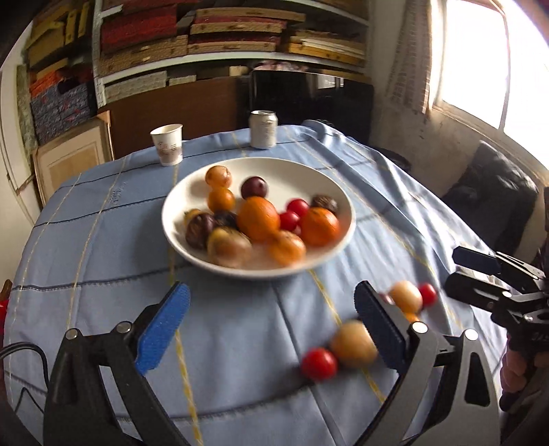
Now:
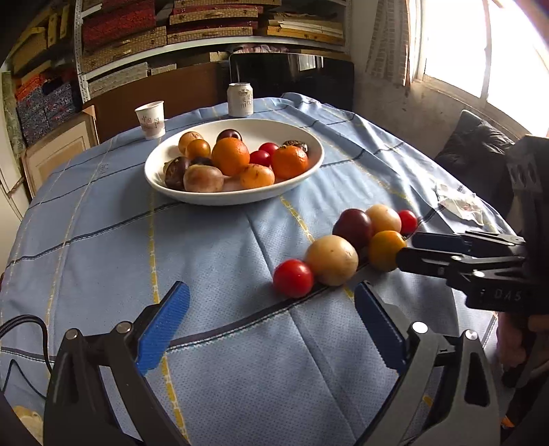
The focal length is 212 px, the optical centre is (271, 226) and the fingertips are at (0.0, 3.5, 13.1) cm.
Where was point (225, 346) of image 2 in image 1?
[252, 419]
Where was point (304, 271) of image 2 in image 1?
[331, 363]
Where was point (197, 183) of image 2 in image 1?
[224, 255]
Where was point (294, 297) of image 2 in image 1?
[318, 381]
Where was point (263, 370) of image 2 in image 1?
[285, 438]
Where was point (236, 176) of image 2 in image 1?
[263, 240]
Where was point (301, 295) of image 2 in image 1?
[324, 380]
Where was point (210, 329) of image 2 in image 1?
[238, 402]
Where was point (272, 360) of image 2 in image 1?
[293, 431]
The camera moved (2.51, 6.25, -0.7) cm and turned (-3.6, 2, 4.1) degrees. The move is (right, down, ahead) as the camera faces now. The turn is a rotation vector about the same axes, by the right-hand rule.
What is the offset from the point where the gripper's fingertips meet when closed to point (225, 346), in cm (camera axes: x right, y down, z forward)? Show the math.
Same point in image 1: (252, 419)
Lens distortion: too large to triangulate
Estimated depth ≈ 13.1 cm
Right of the camera ≈ -3.3 cm
Down from the camera ≈ 8.6 cm
From the fingertips = (right, down, depth) - fingertips = (-3.3, 8.6, 13.1) - (0.0, 3.5, 13.1) = (-3.3, 5.1, 0.0) cm
Would closing now pinch that exact spot? no
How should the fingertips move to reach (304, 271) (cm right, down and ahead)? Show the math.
Same point in image 1: (331, 363)
Lens distortion: too large to triangulate
Estimated depth ≈ 15.2 cm
Right of the camera = (x - centre x) × depth / focal length = (304 - 271) × 15.2 / 212 = 2.4 cm
Down from the camera = (y - centre y) × depth / focal length = (271 - 226) × 15.2 / 212 = 3.2 cm
From the fingertips = (right, down, depth) - fingertips = (2.4, 3.2, 15.2) - (0.0, 3.5, 13.1) = (2.4, -0.3, 2.1) cm
Would closing now pinch that exact spot? no
